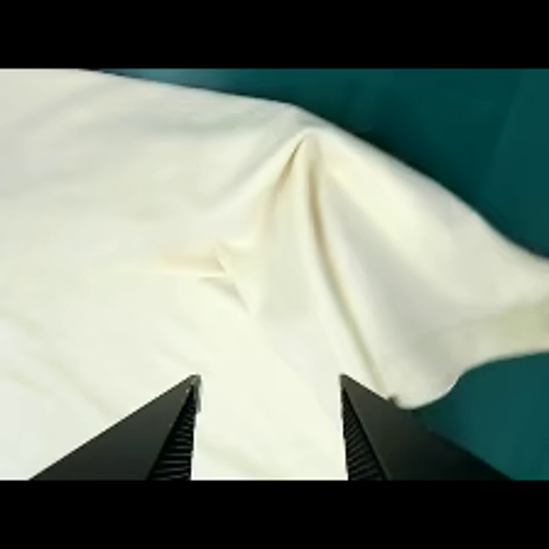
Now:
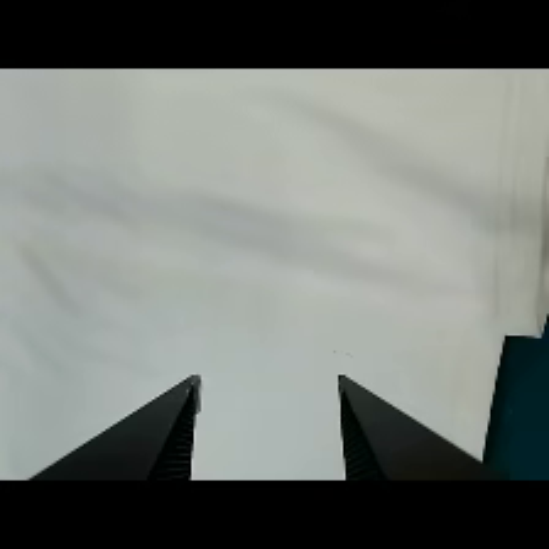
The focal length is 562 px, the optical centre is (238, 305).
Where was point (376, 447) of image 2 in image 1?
on the gripper
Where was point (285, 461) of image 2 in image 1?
out of view
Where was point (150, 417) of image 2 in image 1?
on the gripper
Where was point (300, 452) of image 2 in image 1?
out of view
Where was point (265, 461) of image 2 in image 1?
out of view
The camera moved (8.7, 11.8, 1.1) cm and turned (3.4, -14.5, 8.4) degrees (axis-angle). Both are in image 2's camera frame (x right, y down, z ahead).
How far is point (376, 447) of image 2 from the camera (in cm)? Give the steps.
Same point in image 1: it moves with the camera, so can't triangulate
Depth by eye: about 12.5 cm
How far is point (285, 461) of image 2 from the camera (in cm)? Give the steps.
Same point in image 1: out of view, so can't triangulate
Depth by eye: about 34.7 cm
